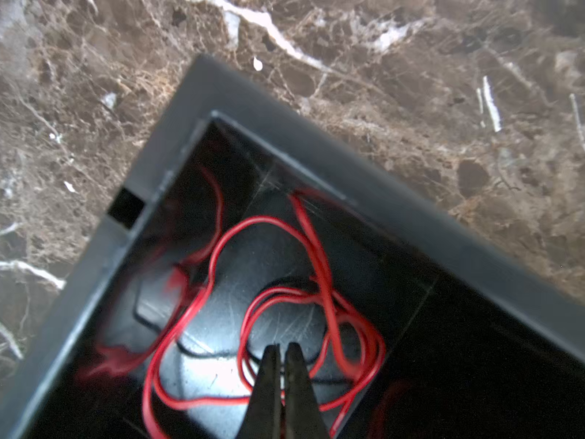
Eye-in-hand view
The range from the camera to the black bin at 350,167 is 50 mm.
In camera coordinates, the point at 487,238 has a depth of 127 mm.
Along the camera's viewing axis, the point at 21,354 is 132 mm out.
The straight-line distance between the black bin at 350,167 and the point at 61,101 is 169 mm.
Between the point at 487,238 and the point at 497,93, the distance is 67 mm.
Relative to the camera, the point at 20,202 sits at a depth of 131 mm.
